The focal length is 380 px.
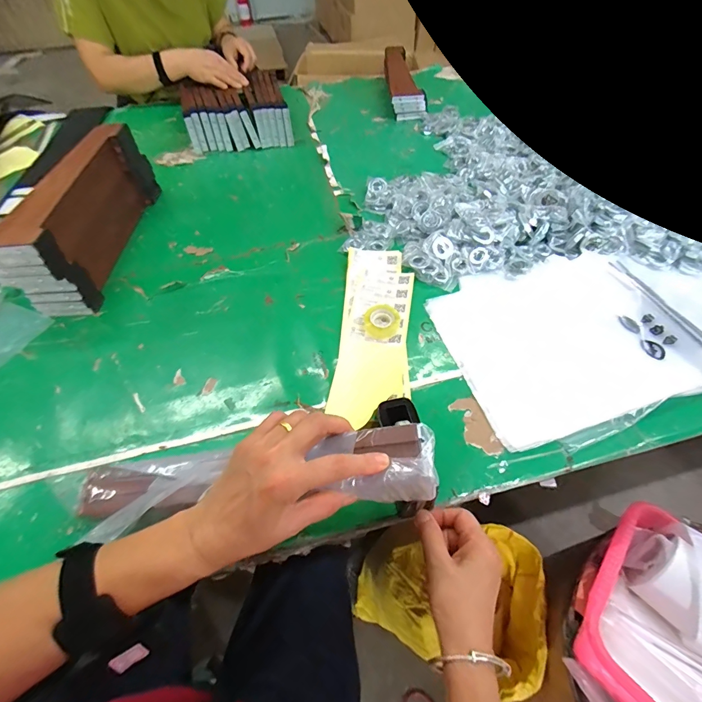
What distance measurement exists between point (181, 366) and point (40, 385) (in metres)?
0.186

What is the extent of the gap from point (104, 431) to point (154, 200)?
49.7 centimetres

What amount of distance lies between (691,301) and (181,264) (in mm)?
816

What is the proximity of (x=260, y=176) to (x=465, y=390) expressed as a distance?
24.72 inches

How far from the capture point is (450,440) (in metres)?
0.470

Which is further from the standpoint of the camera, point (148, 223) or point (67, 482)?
point (148, 223)

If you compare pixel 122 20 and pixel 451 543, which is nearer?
pixel 451 543

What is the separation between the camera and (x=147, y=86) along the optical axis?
0.964 meters

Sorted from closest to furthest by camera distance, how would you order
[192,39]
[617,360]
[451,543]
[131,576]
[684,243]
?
1. [131,576]
2. [451,543]
3. [617,360]
4. [684,243]
5. [192,39]

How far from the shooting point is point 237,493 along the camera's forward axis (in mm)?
296

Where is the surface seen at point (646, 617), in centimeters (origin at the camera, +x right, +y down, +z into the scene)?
(36.8, 33.3, 47.6)

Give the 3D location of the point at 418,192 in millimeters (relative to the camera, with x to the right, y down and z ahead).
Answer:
(122, -287, 691)

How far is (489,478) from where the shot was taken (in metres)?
0.440

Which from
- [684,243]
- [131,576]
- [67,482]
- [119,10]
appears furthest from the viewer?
[119,10]

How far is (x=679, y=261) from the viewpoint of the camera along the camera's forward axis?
0.592m

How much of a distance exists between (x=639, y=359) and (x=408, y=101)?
2.430 feet

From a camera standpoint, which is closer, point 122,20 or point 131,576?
point 131,576

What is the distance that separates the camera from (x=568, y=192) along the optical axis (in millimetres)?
649

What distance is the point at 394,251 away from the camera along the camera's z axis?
0.648 meters

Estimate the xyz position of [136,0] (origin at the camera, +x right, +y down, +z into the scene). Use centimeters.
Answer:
(-50.6, -83.0, 90.1)

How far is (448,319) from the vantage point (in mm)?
573

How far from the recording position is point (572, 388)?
504 millimetres

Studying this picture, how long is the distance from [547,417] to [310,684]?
16.20 inches
